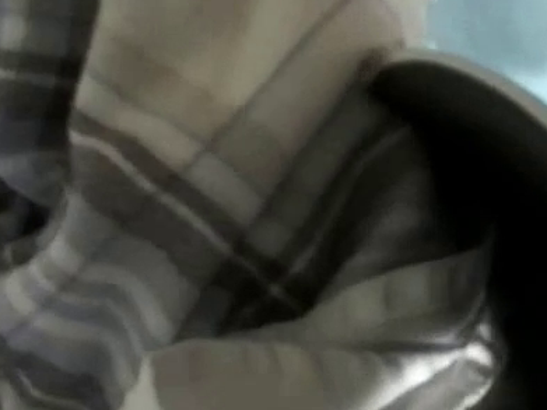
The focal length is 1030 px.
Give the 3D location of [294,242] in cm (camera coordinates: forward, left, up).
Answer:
(18.9, -0.4, -0.7)

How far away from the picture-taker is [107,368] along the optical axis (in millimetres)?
201

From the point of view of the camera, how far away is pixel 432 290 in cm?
16.8

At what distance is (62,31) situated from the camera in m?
0.211

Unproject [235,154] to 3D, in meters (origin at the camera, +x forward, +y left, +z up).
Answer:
(0.188, 0.006, 0.009)

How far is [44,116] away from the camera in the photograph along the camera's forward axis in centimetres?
21.7

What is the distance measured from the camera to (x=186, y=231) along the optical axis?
192 millimetres

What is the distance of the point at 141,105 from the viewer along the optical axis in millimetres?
194

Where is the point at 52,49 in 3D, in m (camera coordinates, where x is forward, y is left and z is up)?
(0.212, 0.040, 0.029)

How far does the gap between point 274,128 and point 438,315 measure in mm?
45

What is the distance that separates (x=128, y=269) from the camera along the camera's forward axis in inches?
7.71

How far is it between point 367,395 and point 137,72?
72mm

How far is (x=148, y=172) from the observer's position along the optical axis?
19.3cm

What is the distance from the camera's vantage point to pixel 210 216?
19.0cm
